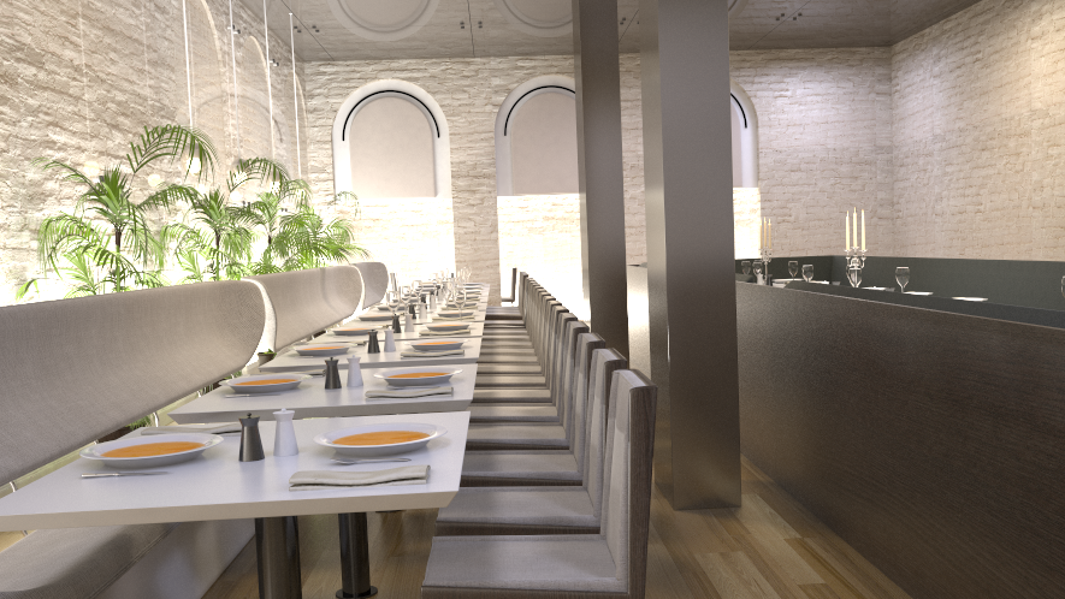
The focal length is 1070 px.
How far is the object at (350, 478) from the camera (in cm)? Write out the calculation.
Opposite edges: (289, 480), (428, 473)
Actual size ≈ 29.0 cm
Size in the image = √((428 − 289)² + (480 − 473)²) = 139 px
Depth = focal length × actual size / size in the image = 1070 × 29.0 / 139 = 223.2 cm
